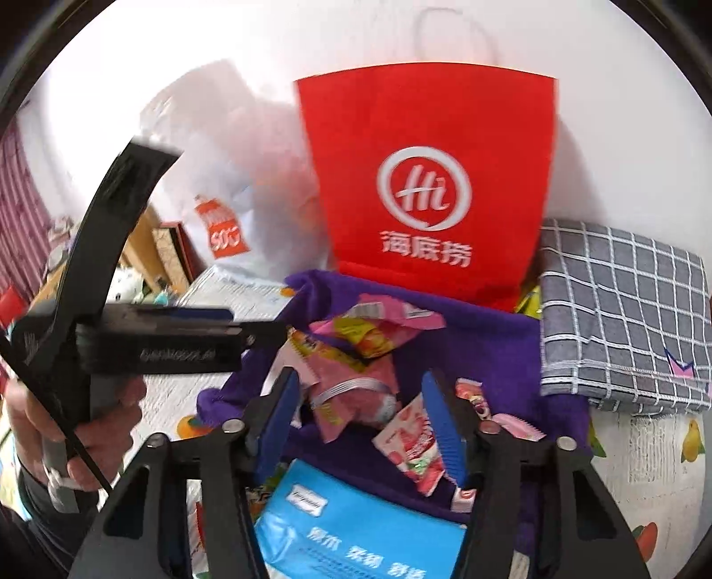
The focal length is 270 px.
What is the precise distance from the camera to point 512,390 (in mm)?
232

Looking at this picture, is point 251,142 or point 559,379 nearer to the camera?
point 559,379

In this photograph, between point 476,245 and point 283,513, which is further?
point 476,245

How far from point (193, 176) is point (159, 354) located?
273 mm

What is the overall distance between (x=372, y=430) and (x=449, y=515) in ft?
0.347

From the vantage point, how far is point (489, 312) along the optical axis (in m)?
0.272

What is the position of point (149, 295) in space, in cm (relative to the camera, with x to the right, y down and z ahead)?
(-82.6, -3.0, 83.2)

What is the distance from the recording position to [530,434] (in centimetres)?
15.8

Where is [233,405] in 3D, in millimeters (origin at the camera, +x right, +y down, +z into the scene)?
(-123, 98, 231)

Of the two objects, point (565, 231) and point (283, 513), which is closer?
point (283, 513)

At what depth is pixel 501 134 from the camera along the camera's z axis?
16.4 cm

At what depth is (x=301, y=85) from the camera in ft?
0.622

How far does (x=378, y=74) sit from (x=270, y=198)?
7.23 inches

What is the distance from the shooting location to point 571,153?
221mm

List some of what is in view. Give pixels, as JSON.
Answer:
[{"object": "maroon-striped curtain", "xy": [20, 196]}]

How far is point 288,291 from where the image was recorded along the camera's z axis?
0.393 metres

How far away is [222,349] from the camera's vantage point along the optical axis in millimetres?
109

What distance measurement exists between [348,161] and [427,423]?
246 millimetres
